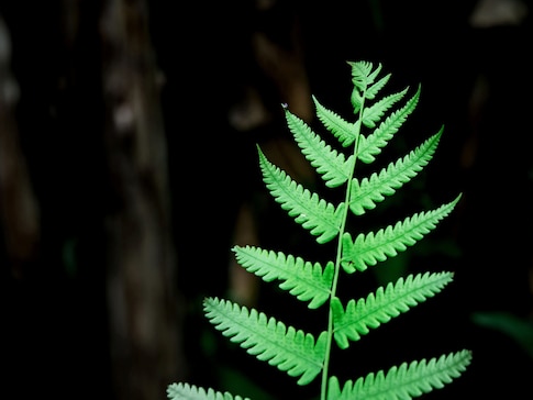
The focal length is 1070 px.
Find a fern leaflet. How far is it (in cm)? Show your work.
Position in the image: (384, 304)
Edges: (334, 330), (451, 273)
Size in pixels = √((451 - 334)² + (330 - 273)²) = 130 px
Real size ≈ 5.2 cm
Depth = focal length · real size / size in pixels = 1070 · 5.2 / 130 = 42.8 cm
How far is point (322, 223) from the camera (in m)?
0.43
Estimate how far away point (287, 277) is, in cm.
43.2
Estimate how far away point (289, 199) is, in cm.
43.3
